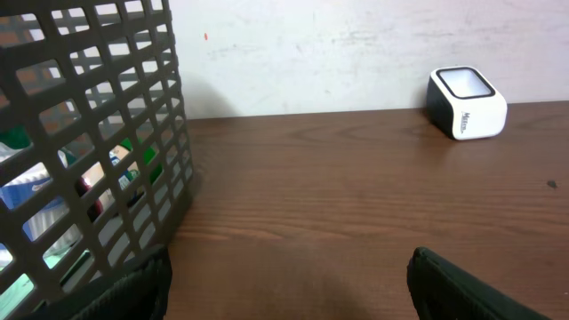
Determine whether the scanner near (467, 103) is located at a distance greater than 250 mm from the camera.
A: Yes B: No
A
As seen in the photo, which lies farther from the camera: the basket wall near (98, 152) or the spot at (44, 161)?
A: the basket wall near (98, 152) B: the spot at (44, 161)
A
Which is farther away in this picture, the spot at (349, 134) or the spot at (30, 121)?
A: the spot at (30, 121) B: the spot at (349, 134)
B
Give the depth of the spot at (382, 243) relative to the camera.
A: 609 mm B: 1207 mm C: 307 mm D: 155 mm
C
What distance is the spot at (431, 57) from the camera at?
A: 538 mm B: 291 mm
A
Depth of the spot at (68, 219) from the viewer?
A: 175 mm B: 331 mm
A
